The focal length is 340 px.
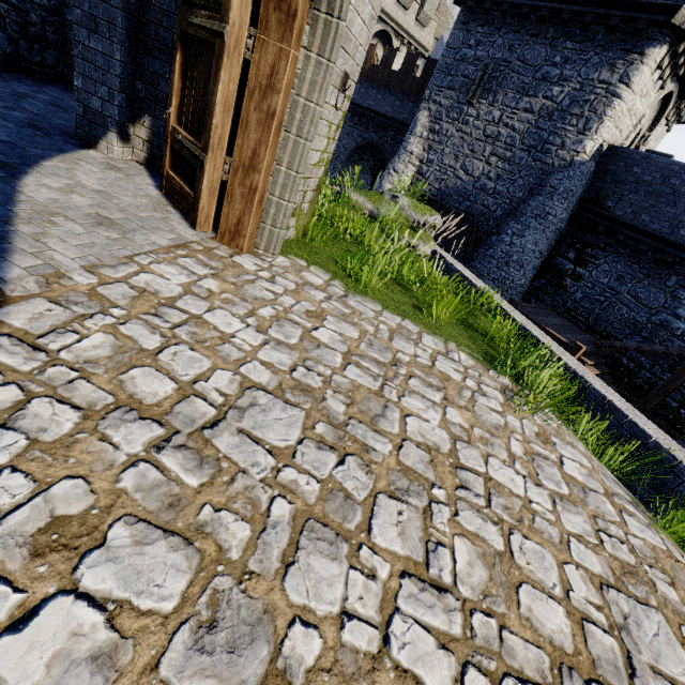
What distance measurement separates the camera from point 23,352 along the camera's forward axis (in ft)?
6.79

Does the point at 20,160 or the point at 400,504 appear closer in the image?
the point at 400,504

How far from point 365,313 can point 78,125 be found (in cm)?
548

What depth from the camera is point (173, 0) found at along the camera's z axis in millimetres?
4535

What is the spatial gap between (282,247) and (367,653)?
15.1 feet

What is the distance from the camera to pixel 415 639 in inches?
65.6

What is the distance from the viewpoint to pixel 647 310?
14.8m

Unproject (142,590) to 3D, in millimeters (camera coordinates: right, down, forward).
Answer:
(-817, 1015, 1402)

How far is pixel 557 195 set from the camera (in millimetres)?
15453

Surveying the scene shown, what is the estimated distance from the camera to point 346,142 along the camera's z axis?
28.2 metres

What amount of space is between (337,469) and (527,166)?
19043 millimetres

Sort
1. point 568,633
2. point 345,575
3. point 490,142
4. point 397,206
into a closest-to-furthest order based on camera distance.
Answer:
point 345,575 < point 568,633 < point 397,206 < point 490,142

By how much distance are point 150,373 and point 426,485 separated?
2.06 metres

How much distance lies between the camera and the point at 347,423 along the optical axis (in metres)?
2.64

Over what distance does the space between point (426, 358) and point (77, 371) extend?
326cm

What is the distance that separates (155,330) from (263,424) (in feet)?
3.86

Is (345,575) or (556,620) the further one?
(556,620)

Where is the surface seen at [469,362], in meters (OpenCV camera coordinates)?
(1.63, 0.25, 4.40)

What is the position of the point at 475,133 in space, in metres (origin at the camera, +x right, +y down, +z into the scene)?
(6.94, -10.90, 17.84)

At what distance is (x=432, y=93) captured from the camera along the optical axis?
19.2 meters

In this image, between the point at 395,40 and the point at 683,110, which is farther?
the point at 395,40

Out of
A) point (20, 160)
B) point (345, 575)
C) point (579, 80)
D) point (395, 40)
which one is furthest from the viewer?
point (395, 40)

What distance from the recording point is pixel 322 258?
5375 millimetres
